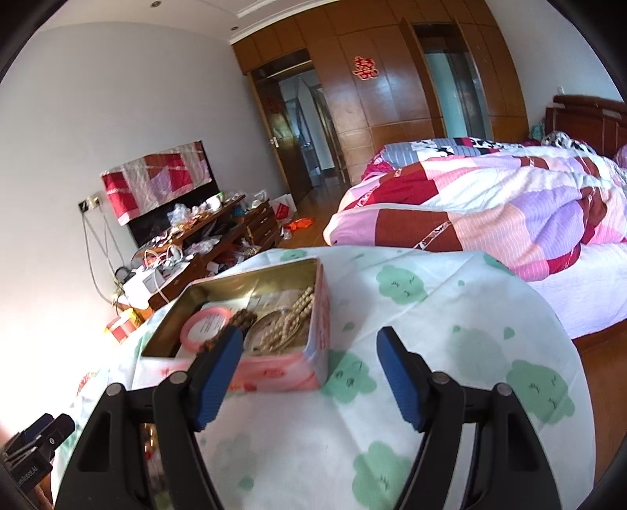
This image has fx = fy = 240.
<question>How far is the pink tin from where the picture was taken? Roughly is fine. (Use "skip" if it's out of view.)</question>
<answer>It's about 245 millimeters away.</answer>
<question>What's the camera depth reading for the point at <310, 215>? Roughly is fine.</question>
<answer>About 2668 millimeters.</answer>
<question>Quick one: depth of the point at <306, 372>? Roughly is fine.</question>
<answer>Depth: 170 millimeters.</answer>
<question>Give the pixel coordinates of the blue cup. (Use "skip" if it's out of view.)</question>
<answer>skip</answer>
